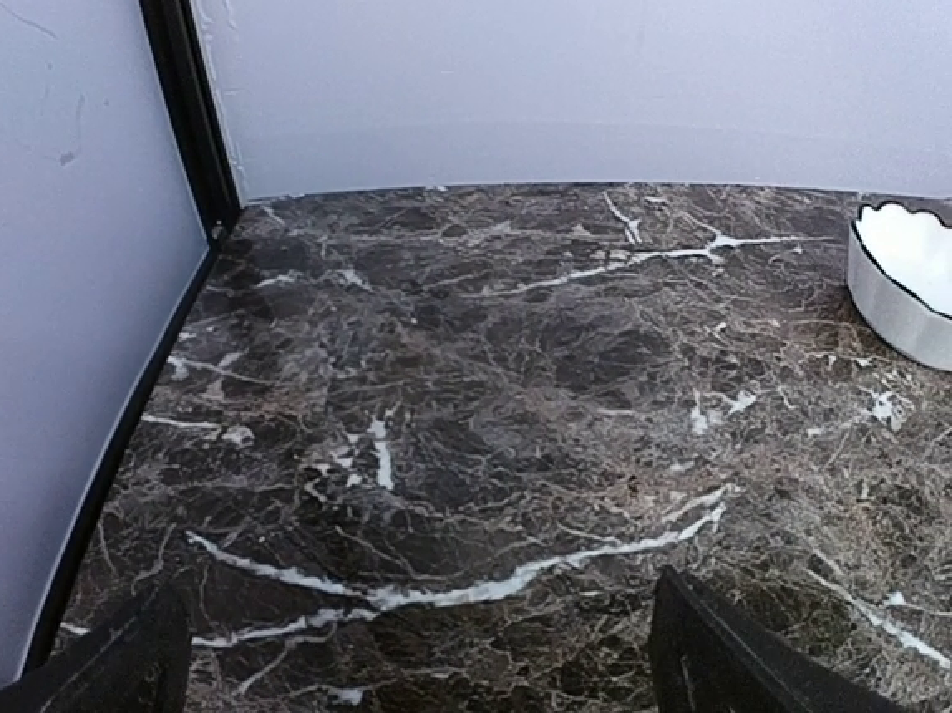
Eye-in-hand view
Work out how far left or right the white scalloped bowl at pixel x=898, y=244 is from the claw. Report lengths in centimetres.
Right: 33 cm.
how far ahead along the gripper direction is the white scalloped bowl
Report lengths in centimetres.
22 cm.
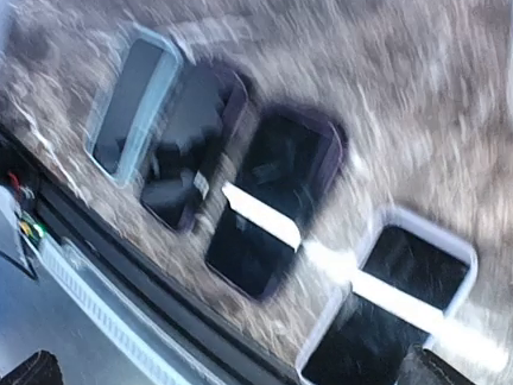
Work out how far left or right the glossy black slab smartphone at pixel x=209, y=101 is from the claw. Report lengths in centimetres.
Left: 2 cm.
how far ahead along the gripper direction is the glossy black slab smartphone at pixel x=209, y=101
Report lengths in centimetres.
27 cm.
